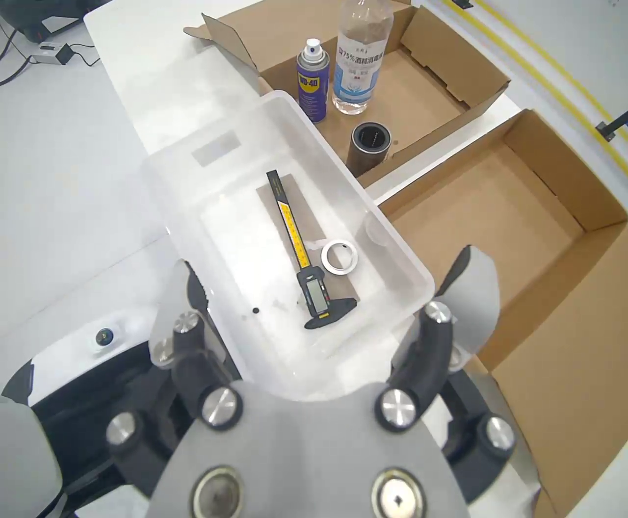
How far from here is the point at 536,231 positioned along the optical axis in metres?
0.34

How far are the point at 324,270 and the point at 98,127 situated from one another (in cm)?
175.4

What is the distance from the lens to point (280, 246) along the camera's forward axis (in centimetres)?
33.2

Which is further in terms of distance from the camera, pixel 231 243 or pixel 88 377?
pixel 88 377

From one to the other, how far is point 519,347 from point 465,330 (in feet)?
0.78

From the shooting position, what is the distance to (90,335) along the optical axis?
2.077 feet

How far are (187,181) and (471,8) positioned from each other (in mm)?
2713

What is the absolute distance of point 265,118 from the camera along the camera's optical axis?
0.31 metres

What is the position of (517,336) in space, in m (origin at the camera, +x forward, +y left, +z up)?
(0.251, -0.230, -0.097)

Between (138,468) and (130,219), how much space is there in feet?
4.49

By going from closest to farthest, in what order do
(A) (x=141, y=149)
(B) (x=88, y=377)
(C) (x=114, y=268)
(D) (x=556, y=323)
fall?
(D) (x=556, y=323) < (B) (x=88, y=377) < (C) (x=114, y=268) < (A) (x=141, y=149)

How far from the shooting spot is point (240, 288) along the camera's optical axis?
0.32 m

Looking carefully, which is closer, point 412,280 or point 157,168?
point 412,280

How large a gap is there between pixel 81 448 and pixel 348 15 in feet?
3.52

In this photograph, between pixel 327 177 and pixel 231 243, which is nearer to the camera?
pixel 327 177

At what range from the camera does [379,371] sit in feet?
0.96

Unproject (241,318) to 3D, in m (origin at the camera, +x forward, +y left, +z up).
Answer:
(0.307, 0.093, -0.090)

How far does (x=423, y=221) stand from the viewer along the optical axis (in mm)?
342

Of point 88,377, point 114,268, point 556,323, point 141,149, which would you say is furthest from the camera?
point 141,149

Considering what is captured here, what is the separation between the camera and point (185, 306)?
0.09 metres

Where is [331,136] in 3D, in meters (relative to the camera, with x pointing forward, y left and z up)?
(0.377, -0.031, 0.183)

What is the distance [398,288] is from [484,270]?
0.21 metres

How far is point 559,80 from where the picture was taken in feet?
4.94
